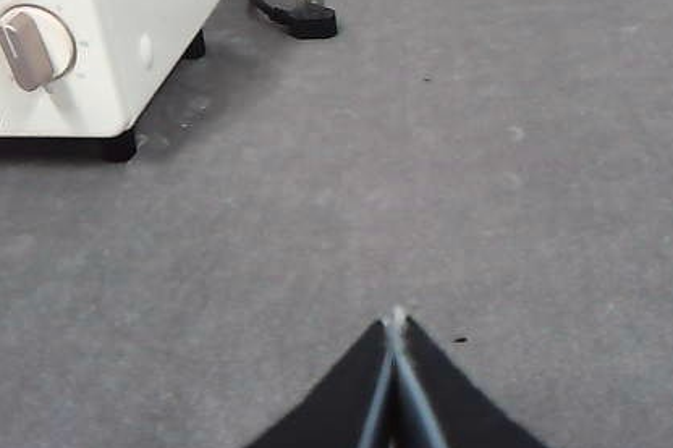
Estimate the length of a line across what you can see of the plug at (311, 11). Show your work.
True size ~ 3.4 cm
Opposite edges: (290, 11), (334, 11)
Size in the image = 334 - 290 = 44 px
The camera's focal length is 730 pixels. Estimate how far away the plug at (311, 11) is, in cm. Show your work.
Distance from the camera = focal length * true size / size in the image = 730 * 3.4 / 44 = 56.4 cm
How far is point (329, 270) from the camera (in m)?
0.326
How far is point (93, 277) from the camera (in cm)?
32.4
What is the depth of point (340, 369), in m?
0.106
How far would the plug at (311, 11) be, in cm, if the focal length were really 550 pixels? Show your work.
Distance from the camera = focal length * true size / size in the image = 550 * 3.4 / 44 = 42.5 cm
